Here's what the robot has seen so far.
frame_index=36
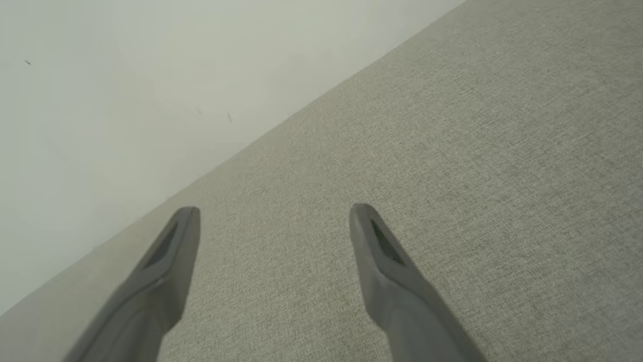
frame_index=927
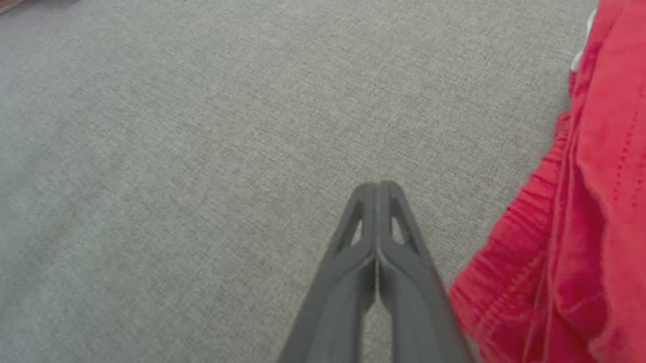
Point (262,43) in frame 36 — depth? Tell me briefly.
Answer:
About 58.4 cm from the camera.
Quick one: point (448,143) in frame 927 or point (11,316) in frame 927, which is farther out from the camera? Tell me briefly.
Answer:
Farther: point (11,316) in frame 927
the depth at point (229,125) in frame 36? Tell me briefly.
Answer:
63.7 cm from the camera.
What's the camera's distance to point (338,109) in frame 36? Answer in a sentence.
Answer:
It's about 39.0 cm away.
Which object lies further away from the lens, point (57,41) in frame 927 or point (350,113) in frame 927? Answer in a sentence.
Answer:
Point (57,41) in frame 927 is the farther one.
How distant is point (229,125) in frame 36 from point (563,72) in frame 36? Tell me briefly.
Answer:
Approximately 49.4 cm.
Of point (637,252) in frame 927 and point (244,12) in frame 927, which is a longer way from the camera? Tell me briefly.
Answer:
Farther: point (244,12) in frame 927
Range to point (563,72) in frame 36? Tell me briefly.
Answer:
Approximately 25.2 cm.
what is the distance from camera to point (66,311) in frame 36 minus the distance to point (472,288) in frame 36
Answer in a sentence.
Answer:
It's 19.4 cm deeper.
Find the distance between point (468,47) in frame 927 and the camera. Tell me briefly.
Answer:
20.1 cm or so.
